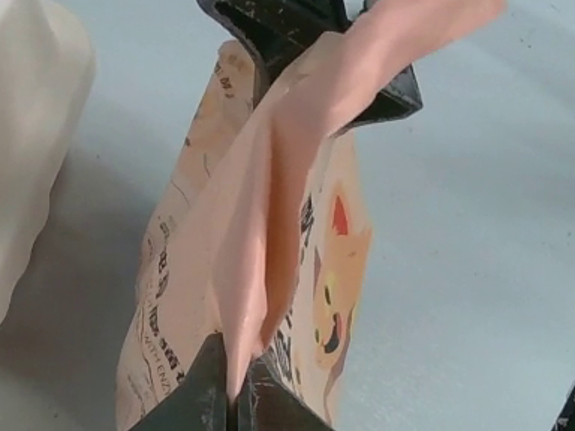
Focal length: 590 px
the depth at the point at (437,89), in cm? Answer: 54.2 cm
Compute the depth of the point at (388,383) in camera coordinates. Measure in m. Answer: 0.409 m
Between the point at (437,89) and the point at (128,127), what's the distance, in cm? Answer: 27.3 cm
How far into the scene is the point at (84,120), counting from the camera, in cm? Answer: 47.5 cm
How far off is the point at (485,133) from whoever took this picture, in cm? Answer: 52.6 cm
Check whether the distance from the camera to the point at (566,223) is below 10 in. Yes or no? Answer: no
